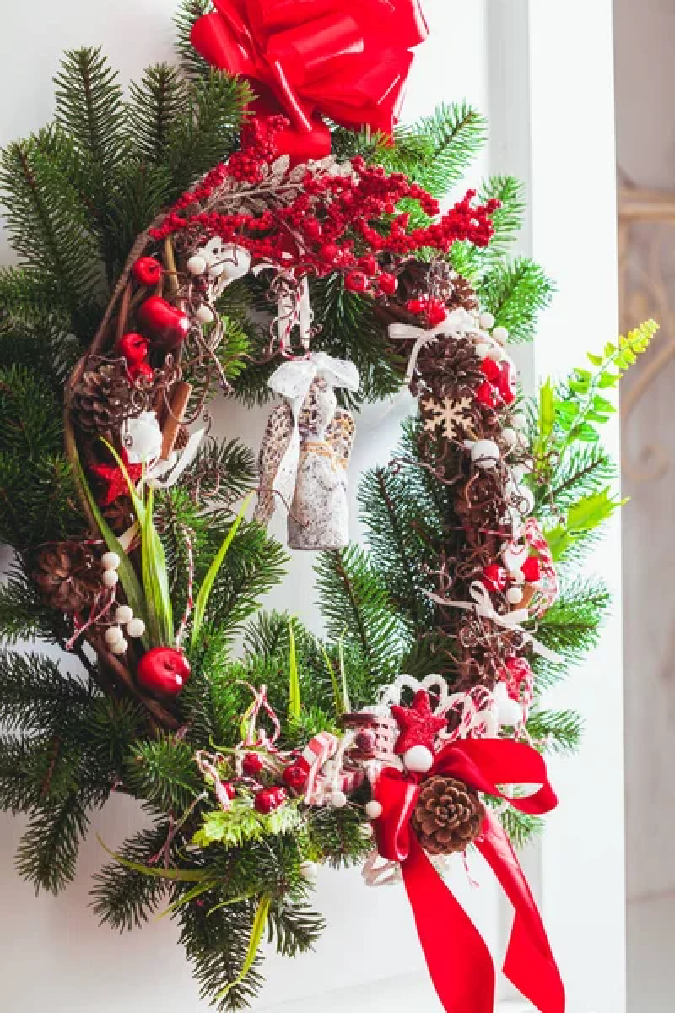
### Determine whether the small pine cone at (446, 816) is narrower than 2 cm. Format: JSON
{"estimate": false}

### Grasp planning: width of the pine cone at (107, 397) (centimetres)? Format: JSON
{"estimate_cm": 4.6}

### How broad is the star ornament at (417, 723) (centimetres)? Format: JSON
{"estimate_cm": 4.0}

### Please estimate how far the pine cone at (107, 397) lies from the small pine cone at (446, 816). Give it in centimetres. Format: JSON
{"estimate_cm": 32.5}

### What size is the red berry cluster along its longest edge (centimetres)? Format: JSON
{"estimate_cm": 20.0}

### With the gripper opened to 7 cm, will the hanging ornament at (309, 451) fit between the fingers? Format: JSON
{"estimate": true}

